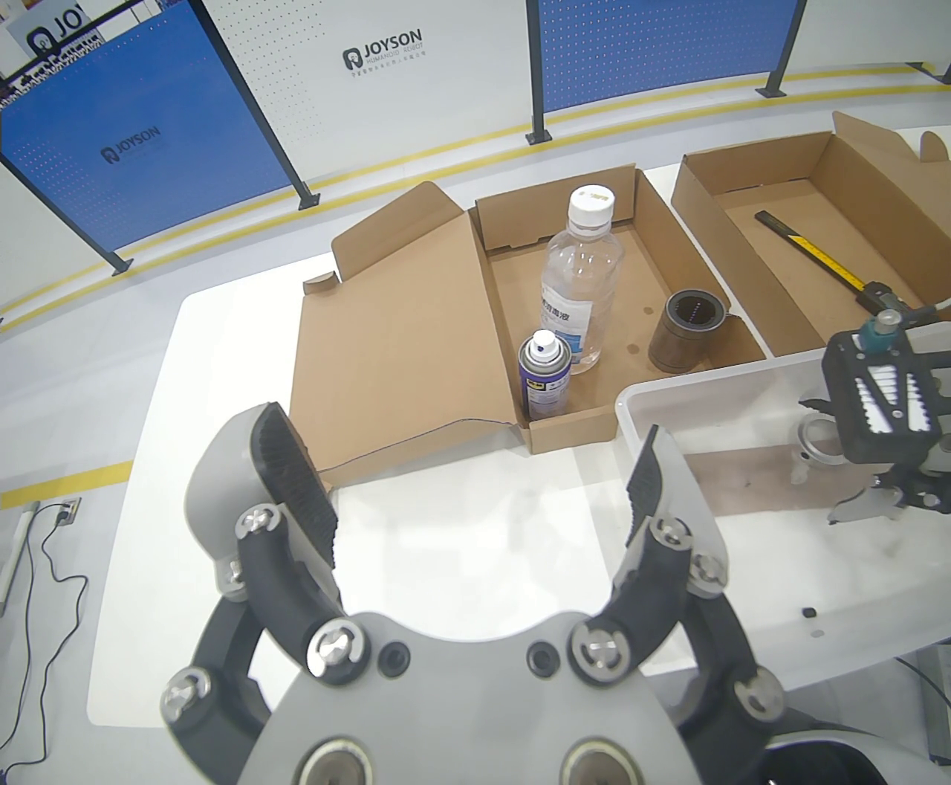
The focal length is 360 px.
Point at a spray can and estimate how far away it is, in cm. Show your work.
Location: (543, 355)
Edges: (520, 374), (569, 374)
Size in the image = 569 - 520 = 49 px
True size ≈ 4.0 cm
Distance = focal length × true size / size in the image = 360 × 4.0 / 49 = 29.4 cm
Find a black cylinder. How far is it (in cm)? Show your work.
Location: (692, 314)
Edges: (662, 369), (706, 292)
Size in the image = √((706 - 662)² + (369 - 292)²) = 89 px
True size ≈ 8.2 cm
Distance = focal length × true size / size in the image = 360 × 8.2 / 89 = 33.2 cm
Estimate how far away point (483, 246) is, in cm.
48.4
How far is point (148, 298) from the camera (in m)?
2.130
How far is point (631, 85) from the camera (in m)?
1.962
